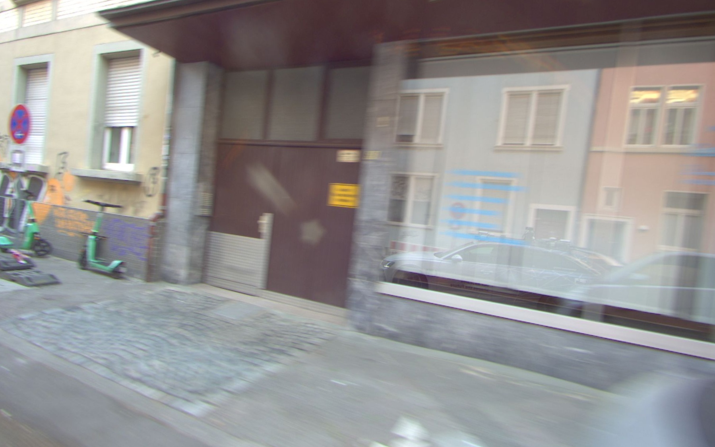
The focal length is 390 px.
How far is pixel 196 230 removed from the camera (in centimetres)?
620

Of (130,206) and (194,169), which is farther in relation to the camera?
(130,206)

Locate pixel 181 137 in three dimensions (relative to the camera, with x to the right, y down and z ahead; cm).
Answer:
(-278, -131, 626)

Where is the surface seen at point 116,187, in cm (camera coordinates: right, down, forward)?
(-426, -61, 695)

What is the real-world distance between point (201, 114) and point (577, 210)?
5.34 metres

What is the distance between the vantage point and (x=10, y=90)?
8748 millimetres

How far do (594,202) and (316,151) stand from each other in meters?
3.47

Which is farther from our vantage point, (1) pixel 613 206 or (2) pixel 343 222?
(2) pixel 343 222

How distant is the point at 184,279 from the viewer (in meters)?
6.13

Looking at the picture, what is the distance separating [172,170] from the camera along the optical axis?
6325 millimetres

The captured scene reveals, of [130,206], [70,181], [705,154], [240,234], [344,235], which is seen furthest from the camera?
[70,181]

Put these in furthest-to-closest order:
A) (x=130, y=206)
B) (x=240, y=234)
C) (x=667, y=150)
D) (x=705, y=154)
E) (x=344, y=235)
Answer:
(x=130, y=206), (x=240, y=234), (x=344, y=235), (x=667, y=150), (x=705, y=154)

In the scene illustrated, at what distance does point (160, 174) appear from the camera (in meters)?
6.51

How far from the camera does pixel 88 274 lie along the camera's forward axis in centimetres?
633

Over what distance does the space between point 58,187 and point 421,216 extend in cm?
729

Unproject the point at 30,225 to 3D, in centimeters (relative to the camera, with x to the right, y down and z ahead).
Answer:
(-606, 4, 726)

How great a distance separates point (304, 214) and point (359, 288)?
1481mm

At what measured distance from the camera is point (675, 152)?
3.92m

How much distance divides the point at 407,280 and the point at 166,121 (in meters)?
4.58

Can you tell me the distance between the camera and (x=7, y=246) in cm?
739

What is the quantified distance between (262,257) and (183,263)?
1.33m

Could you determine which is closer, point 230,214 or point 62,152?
point 230,214

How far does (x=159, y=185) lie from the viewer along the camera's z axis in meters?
6.49
